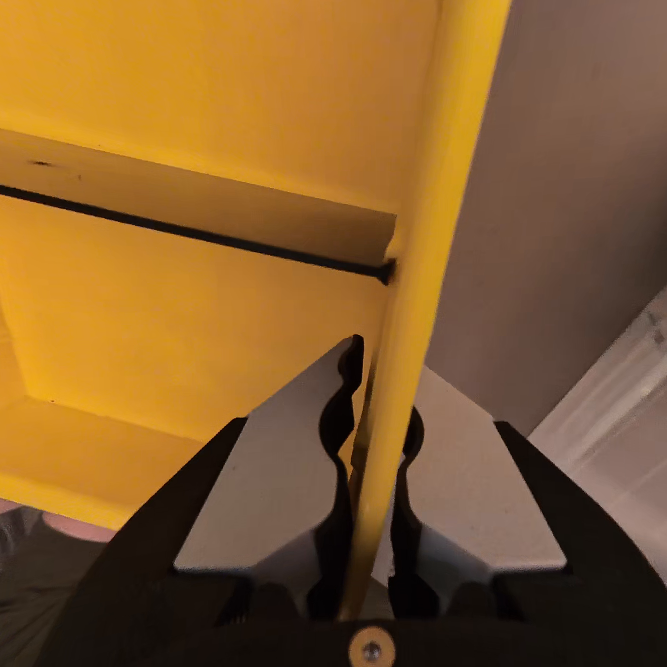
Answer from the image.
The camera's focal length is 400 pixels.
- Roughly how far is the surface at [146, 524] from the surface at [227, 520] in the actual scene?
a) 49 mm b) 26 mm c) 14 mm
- c) 14 mm
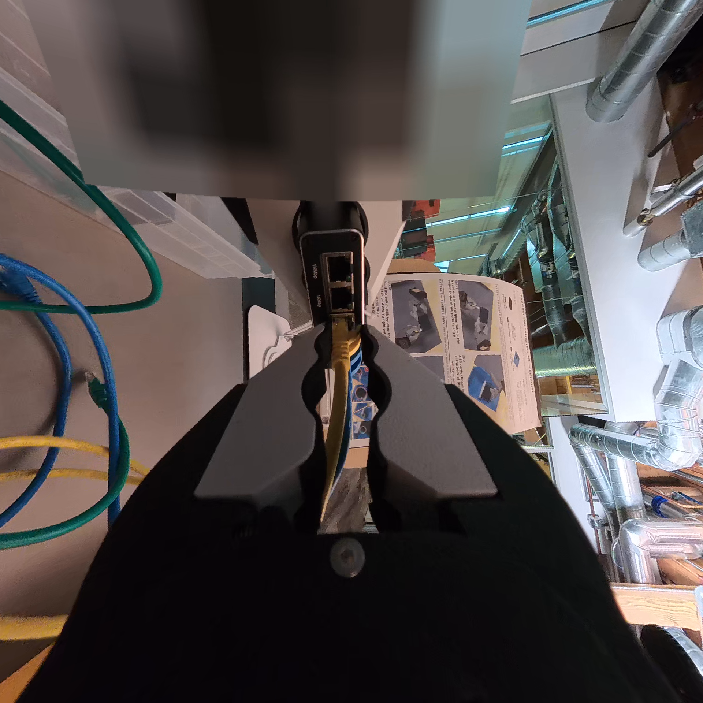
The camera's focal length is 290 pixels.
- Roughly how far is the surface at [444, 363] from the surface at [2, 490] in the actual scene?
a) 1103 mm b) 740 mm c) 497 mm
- c) 497 mm
